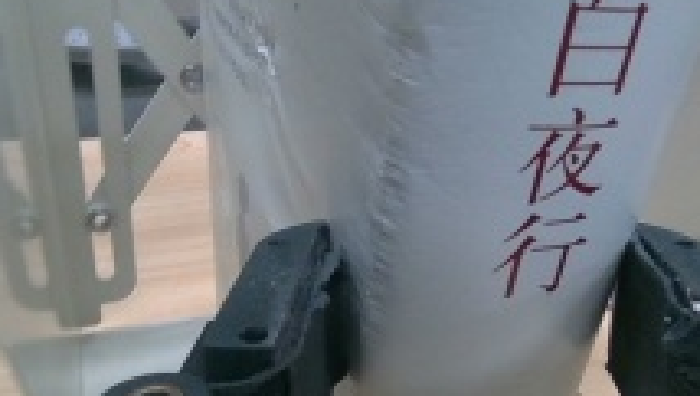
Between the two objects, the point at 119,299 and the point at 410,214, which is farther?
the point at 119,299

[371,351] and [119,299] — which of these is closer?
[371,351]

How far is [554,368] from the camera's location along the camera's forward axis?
94 mm

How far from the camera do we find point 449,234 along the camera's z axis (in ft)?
0.261

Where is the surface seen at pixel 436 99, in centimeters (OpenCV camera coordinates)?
(0.9, -1.0, 7.2)

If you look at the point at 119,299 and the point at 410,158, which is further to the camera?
the point at 119,299

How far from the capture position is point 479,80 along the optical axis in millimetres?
72

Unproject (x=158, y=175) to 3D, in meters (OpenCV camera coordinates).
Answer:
(-0.100, -0.012, 0.384)

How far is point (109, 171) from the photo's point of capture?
248mm

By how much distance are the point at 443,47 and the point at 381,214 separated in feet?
0.066

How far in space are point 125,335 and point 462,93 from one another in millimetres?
234

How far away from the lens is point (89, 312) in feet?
0.884

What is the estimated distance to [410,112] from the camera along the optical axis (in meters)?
0.073

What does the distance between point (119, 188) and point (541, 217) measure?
7.76 inches

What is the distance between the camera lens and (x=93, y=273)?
0.263 metres

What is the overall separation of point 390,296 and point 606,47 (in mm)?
37

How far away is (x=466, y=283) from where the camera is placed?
0.083m

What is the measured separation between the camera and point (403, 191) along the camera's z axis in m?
0.078

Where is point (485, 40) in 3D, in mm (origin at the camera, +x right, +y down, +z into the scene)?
(13, -15, 70)

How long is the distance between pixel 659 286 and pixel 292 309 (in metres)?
0.045

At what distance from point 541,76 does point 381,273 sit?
2.9 cm
